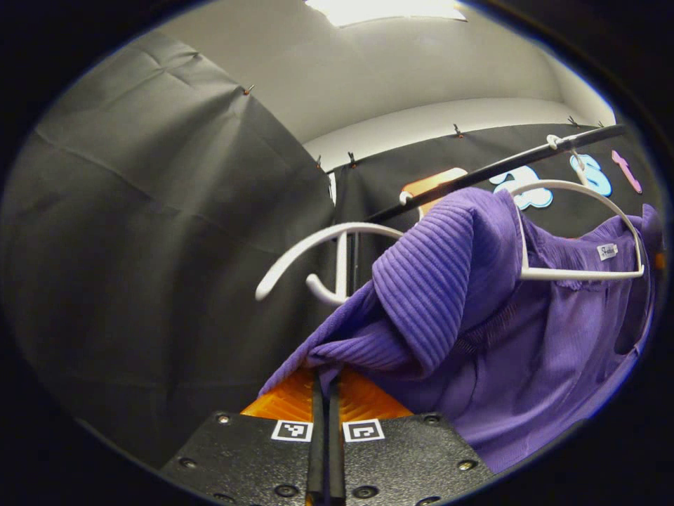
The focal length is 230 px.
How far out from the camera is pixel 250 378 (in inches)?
14.22

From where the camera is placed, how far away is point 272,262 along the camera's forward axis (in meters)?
0.52

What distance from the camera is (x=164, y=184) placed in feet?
0.99

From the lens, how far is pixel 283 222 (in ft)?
2.01

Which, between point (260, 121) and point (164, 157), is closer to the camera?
point (164, 157)

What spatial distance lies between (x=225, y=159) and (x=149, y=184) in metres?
0.22

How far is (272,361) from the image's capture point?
421mm

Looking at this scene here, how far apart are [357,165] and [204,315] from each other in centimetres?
91.4

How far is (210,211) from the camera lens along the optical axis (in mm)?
398

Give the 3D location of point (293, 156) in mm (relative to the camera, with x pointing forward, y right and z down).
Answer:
(755, -160, -409)

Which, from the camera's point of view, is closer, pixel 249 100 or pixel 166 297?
pixel 166 297

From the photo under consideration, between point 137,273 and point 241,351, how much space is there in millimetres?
253

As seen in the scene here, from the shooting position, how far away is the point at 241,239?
45.8cm

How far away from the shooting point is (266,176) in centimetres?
58.6

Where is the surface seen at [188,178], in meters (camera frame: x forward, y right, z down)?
(0.353, -0.293, -0.170)

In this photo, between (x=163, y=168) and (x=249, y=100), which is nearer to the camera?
(x=163, y=168)

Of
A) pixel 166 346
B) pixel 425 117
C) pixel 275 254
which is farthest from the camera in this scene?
pixel 425 117

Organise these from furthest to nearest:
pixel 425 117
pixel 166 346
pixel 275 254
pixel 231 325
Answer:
pixel 425 117
pixel 275 254
pixel 231 325
pixel 166 346

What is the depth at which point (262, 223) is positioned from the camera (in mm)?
528

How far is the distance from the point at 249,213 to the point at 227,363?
14.80 inches

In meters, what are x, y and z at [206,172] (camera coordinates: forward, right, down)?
(0.396, -0.278, -0.199)

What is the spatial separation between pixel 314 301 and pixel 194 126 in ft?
2.03

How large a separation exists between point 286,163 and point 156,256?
56.0 cm
